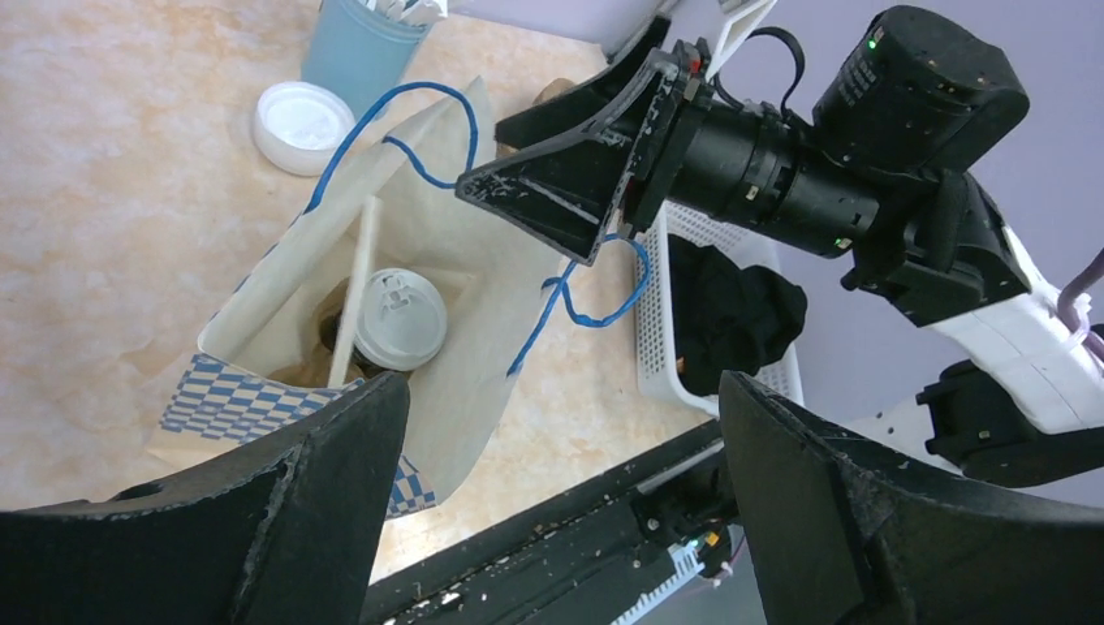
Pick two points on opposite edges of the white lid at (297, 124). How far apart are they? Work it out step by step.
True size ≈ 9.8 cm
Edges: (272, 161), (323, 88)
Size in the image = √((323 − 272)² + (161 − 88)²) = 89 px
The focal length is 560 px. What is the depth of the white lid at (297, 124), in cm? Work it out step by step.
Depth = focal length × true size ÷ size in the image = 560 × 9.8 ÷ 89 = 61.7 cm
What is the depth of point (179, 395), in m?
0.298
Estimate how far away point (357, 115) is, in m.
0.662
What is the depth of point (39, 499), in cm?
39.7
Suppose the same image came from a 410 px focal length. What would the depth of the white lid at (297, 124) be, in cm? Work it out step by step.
Depth = focal length × true size ÷ size in the image = 410 × 9.8 ÷ 89 = 45.1 cm
